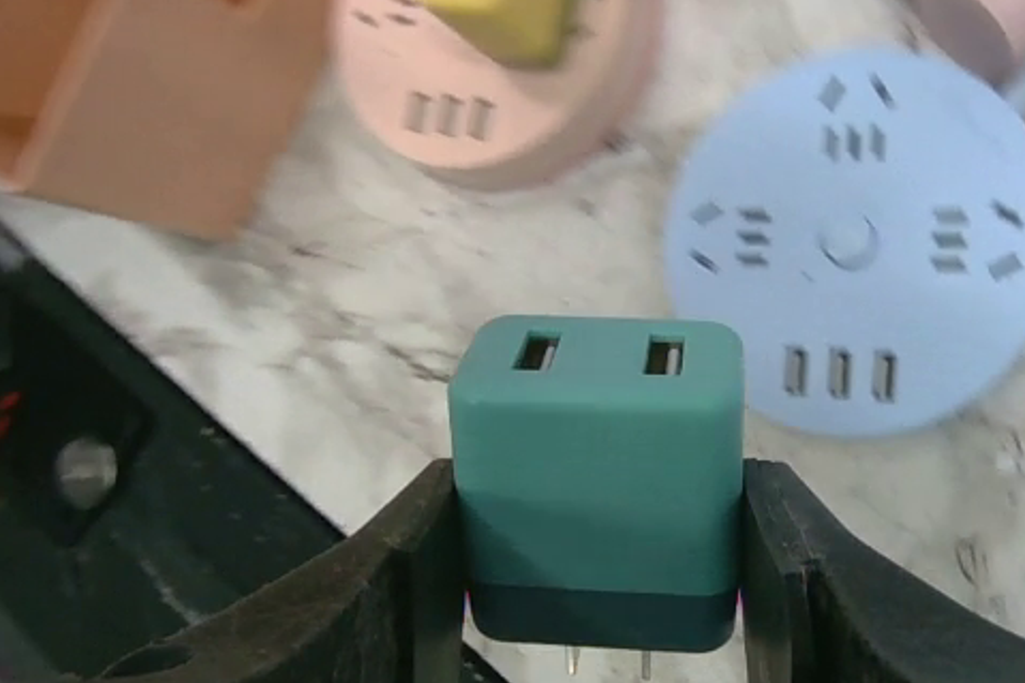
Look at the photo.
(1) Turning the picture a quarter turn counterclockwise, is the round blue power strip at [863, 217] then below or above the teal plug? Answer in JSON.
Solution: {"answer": "above"}
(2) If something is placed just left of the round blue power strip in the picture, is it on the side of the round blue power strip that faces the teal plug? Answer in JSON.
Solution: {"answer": "yes"}
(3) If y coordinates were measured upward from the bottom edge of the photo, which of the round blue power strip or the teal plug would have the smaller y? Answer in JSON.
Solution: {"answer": "the teal plug"}
